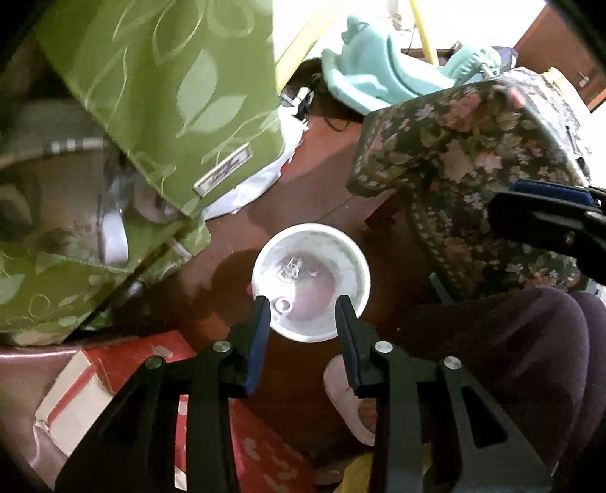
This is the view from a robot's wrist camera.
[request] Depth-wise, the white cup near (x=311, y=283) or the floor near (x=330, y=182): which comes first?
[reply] The white cup.
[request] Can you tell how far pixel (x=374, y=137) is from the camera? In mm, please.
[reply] 315 millimetres.
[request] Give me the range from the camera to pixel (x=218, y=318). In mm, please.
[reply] 506 millimetres.
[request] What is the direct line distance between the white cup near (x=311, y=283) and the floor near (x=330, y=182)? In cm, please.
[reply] 28.0 centimetres.
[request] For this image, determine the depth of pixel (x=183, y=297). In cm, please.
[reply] 50.5 centimetres.
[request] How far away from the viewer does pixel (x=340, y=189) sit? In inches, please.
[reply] 24.2 inches.
